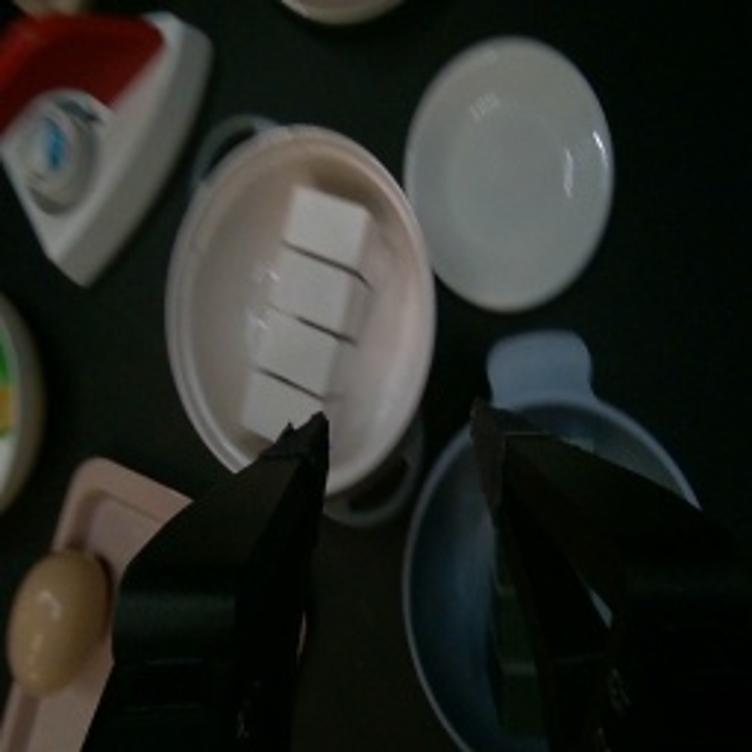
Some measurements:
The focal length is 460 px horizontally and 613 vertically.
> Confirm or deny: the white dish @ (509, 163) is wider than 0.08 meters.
yes
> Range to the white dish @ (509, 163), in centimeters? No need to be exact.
The white dish @ (509, 163) sits about 25 centimeters away.
